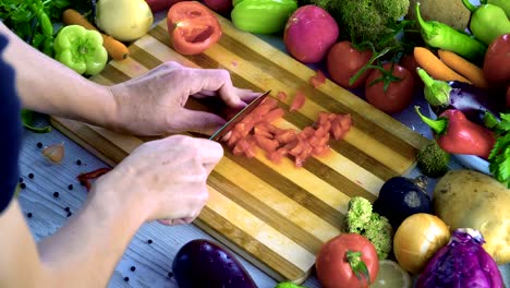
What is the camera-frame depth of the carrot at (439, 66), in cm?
202.9
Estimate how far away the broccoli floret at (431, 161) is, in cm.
195.1
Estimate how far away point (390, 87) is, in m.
2.086
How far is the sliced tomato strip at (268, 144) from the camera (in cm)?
196.2
